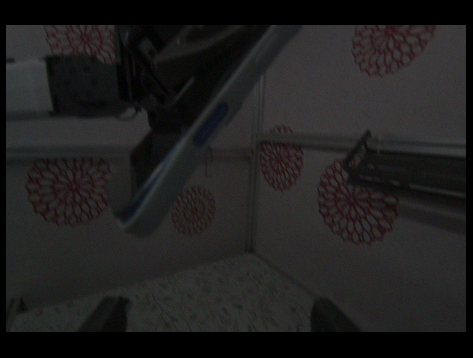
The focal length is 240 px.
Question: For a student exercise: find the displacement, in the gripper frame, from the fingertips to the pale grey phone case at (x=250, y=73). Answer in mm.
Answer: It needs 15 millimeters right, 77 millimeters up and 50 millimeters forward.

